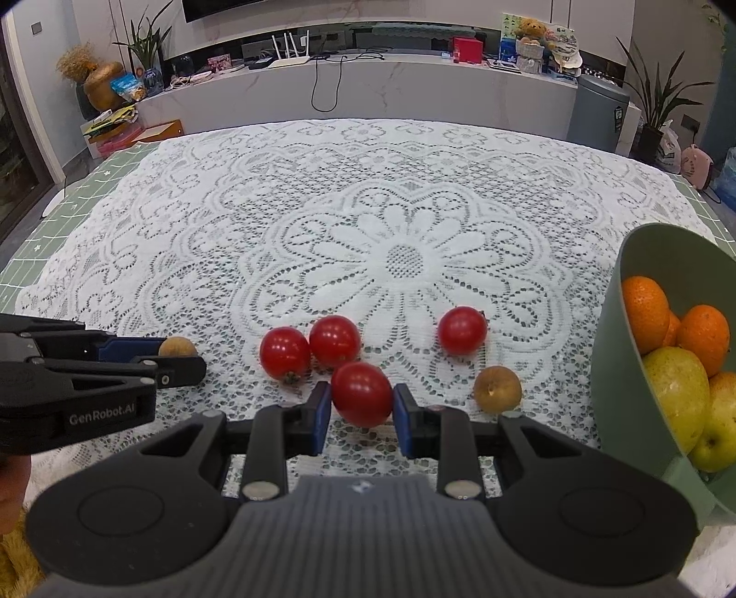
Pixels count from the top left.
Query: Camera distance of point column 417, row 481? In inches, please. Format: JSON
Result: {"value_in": 2.2}
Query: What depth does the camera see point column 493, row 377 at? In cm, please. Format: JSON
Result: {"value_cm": 17.1}
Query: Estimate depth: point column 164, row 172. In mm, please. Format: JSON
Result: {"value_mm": 416}
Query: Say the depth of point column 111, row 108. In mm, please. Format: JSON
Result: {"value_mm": 1483}
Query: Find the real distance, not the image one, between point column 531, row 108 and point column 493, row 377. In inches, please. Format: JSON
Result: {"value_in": 65.3}
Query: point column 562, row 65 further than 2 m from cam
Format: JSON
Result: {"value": false}
